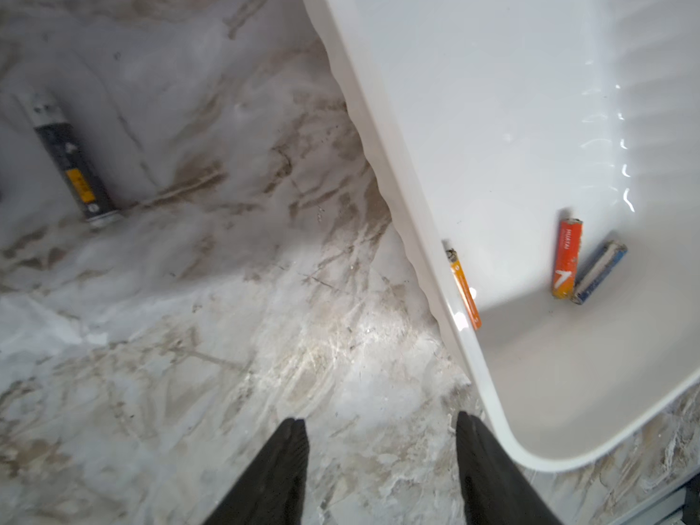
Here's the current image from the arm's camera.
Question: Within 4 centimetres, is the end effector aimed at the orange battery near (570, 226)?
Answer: No.

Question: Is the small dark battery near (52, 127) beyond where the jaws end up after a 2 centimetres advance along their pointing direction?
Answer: Yes.

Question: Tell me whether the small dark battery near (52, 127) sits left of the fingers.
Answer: Yes.

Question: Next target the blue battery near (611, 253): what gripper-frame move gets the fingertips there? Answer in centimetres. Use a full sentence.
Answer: The hand-frame displacement from the fingertips to the blue battery near (611, 253) is 13.3 centimetres to the right, 0.3 centimetres up and 10.3 centimetres forward.

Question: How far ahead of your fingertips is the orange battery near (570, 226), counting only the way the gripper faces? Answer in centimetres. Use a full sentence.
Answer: The remaining forward travel before the fingers are even with the orange battery near (570, 226) is 10.1 centimetres.

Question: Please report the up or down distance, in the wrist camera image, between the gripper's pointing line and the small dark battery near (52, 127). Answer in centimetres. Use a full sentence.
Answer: Measured in the wrist cam image, the small dark battery near (52, 127)'s vertical distance from the end effector's aim line is 7.6 centimetres up.

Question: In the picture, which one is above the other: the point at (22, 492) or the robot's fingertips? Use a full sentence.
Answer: In the picture, the robot's fingertips are above the point at (22, 492).

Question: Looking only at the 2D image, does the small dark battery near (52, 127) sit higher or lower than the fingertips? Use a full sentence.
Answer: The small dark battery near (52, 127) is higher in the 2D image.

